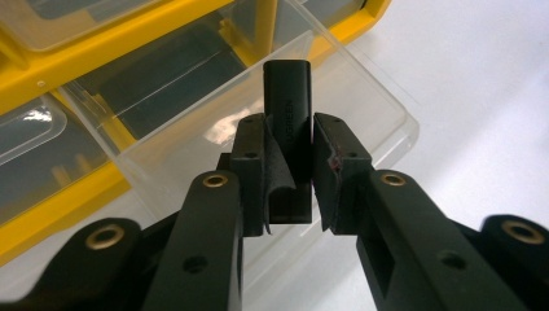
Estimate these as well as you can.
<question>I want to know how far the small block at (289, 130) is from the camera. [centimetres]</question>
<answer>10 cm, roughly.</answer>
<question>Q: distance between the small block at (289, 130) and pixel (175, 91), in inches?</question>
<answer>6 in or so.</answer>
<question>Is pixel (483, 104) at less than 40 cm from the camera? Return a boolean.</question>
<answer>True</answer>
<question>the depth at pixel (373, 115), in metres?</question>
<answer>Pixel (373, 115) sits about 0.25 m away.</answer>
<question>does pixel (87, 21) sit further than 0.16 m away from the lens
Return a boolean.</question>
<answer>False</answer>
